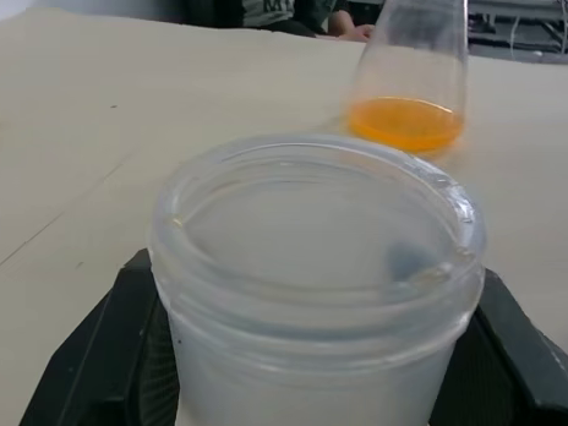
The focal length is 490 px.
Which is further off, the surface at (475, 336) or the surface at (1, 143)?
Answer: the surface at (1, 143)
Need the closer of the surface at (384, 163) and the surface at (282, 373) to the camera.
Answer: the surface at (282, 373)
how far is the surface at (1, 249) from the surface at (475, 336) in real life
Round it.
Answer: 26 centimetres
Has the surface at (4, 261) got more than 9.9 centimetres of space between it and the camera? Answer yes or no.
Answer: yes
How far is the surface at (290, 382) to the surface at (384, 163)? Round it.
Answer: 4 centimetres
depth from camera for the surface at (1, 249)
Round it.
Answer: 25 centimetres
